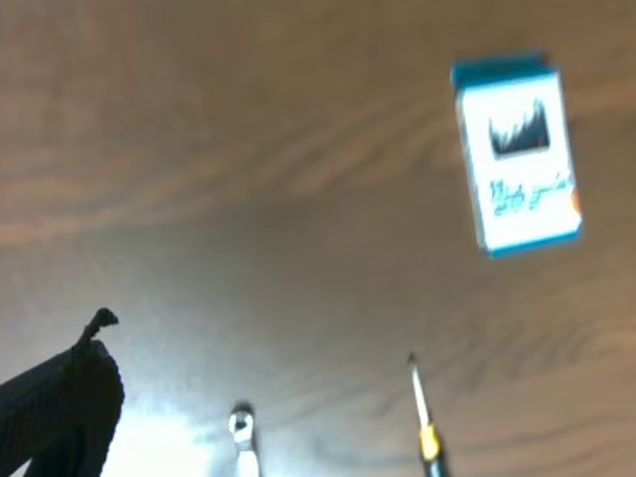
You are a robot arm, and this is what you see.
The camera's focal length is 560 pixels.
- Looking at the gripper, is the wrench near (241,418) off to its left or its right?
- From what I can see, left.
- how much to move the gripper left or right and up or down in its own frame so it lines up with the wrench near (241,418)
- Move 10.2 cm to the left and 25.3 cm down.
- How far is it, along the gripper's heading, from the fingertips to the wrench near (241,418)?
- Looks like 22.3 cm.
